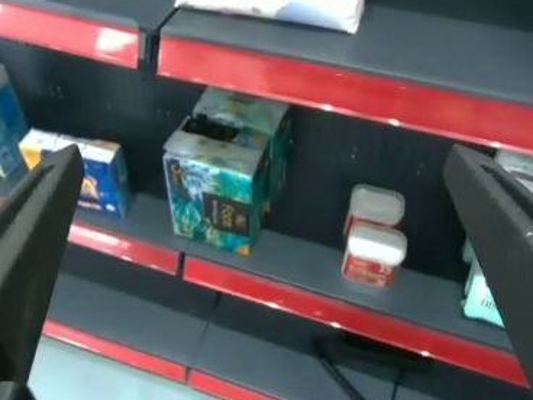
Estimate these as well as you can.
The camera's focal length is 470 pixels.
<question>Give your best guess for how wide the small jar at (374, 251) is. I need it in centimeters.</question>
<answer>8.0 centimeters</answer>
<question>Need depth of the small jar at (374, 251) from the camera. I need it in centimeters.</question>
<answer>68.3 centimeters</answer>
